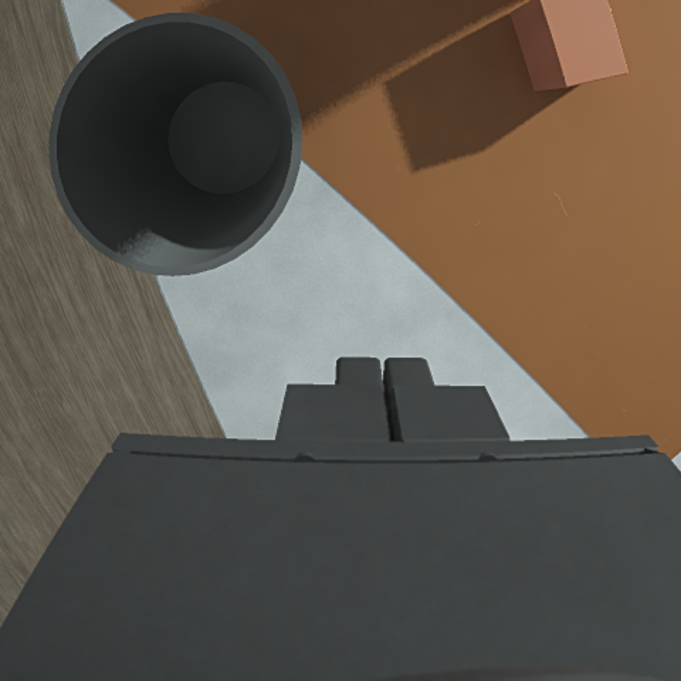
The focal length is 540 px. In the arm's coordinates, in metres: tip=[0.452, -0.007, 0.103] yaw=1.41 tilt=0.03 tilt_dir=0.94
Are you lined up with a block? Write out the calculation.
Block: pixel (568, 41)
Going straight down, the gripper lands at: (360, 270)
Error right in the picture ≈ 0.081 m
Error up in the picture ≈ 0.112 m
Picture right, in the arm's axes = (cos(yaw), sin(yaw)) = (cos(1.41), sin(1.41)) = (0.160, 0.987)
Picture up, in the arm's axes = (-sin(yaw), cos(yaw)) = (-0.987, 0.160)
Move = error right * picture right + error up * picture up = 0.081 * (0.160, 0.987) + 0.112 * (-0.987, 0.160) = (-0.098, 0.098) m
Goal = tip + move = (0.452, -0.007) + (-0.098, 0.098) = (0.354, 0.091) m
Distance to move = sqrt((-0.098)^2 + 0.098^2) = 0.139 m
Lined up (within 0.02 m)? 0.139 >= 0.02, so no
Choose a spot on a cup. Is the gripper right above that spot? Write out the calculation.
Cup: pixel (175, 144)
Going straight down, the gripper lands at: (360, 270)
Error right in the picture ≈ -0.087 m
Error up in the picture ≈ 0.063 m
Picture right, in the arm's axes = (cos(yaw), sin(yaw)) = (cos(1.41), sin(1.41)) = (0.160, 0.987)
Picture up, in the arm's axes = (-sin(yaw), cos(yaw)) = (-0.987, 0.160)
Move = error right * picture right + error up * picture up = -0.087 * (0.160, 0.987) + 0.063 * (-0.987, 0.160) = (-0.076, -0.076) m
Goal = tip + move = (0.452, -0.007) + (-0.076, -0.076) = (0.376, -0.083) m
Distance to move = sqrt((-0.076)^2 + (-0.076)^2) = 0.107 m
Lined up (within 0.02 m)? 0.107 >= 0.02, so no
